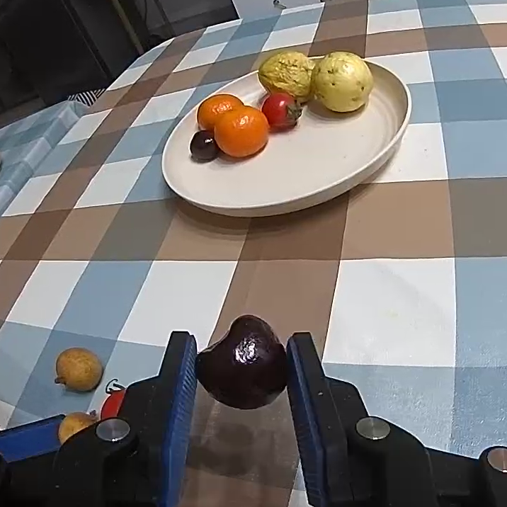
Grasp planning: width of the dark plum located at (242, 371), in centimetres? 2.6 centimetres
How far away from the viewer does the dark plum located at (242, 371) sit, in centimetres? 11.4 centimetres
What's the camera depth reading for the cream plate located at (368, 171), in centimetres? 25.4 centimetres
How far is the checked tablecloth located at (503, 207) from where the picture was taken, in centimetres? 22.4 centimetres
